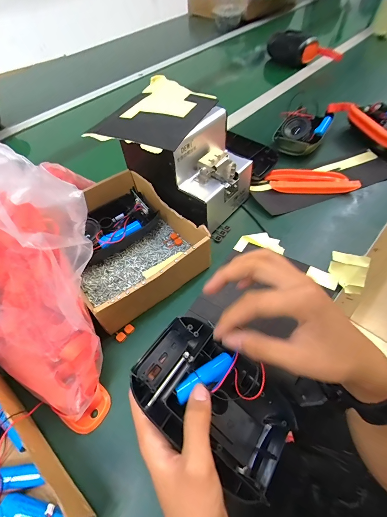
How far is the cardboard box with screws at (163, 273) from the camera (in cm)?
39.6
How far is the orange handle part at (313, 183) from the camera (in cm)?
49.1
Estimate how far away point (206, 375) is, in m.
0.248
